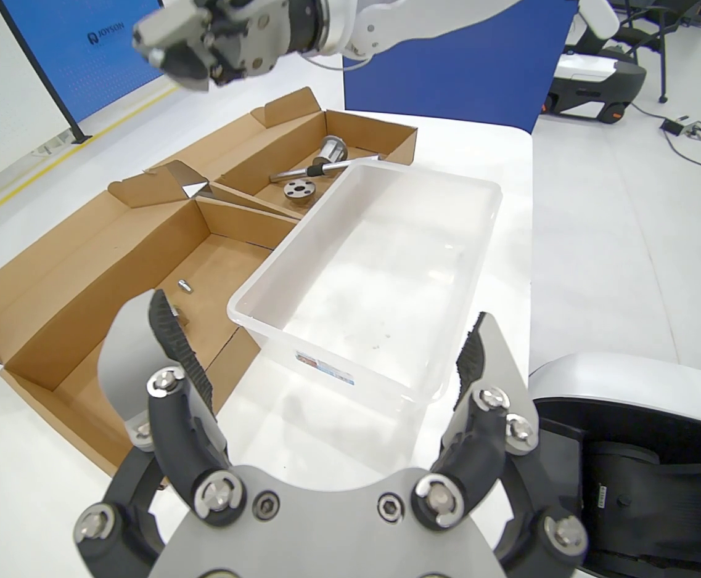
What's the distance to point <25, 138> from the camera position? [metres]
1.83 metres
How far does point <542, 256> lie from the point of view of this shot? [metres]
1.27 metres
Does point <494, 246> lie beyond 0.82 metres of the camera?
no
Please estimate how far point <25, 138> lies from point <232, 413>. [metres]
2.99 metres
Quick one: depth of point <177, 439>? [metres]
0.06 metres
Distance from camera to point <172, 113>: does it exceed 2 metres?
yes
